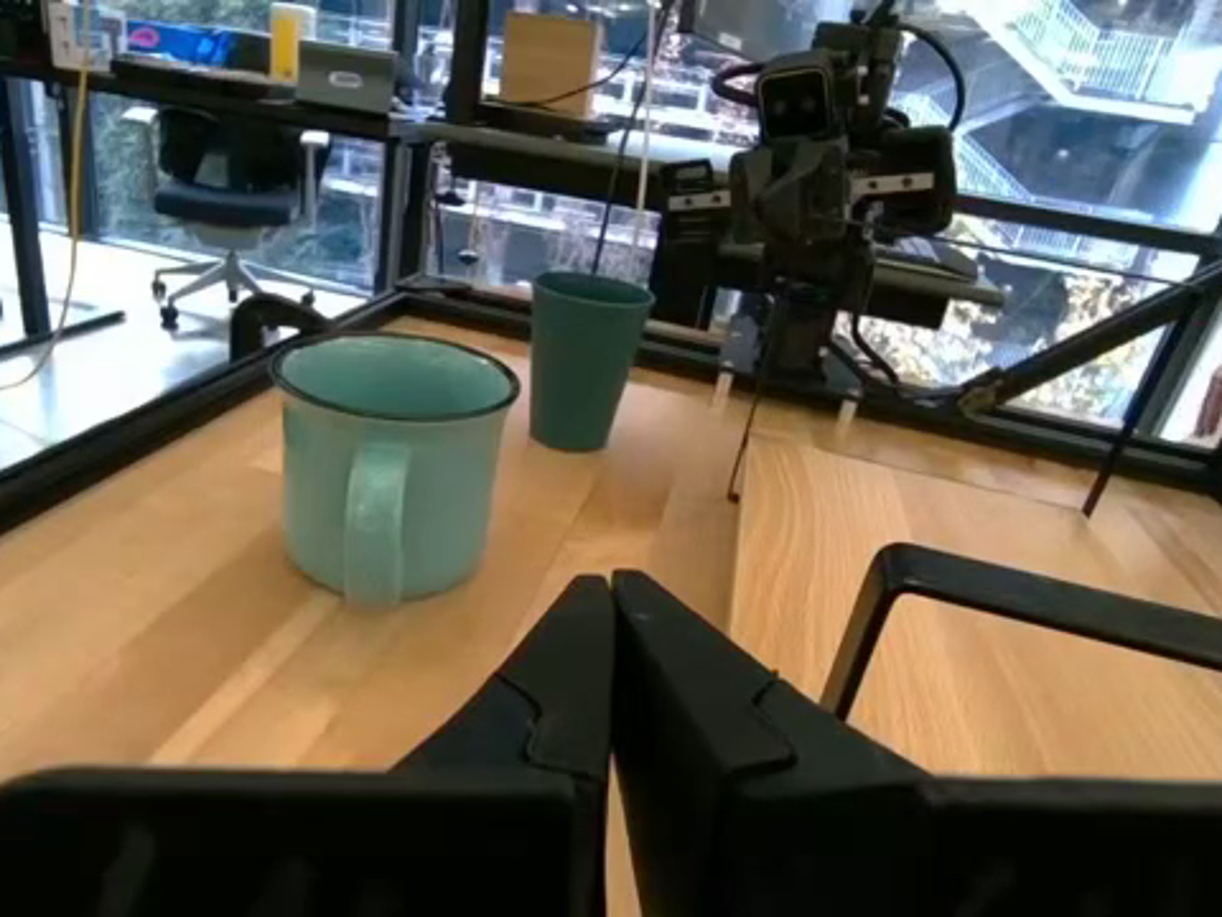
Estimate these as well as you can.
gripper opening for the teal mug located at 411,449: 9.4 cm
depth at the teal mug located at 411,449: 33.7 cm
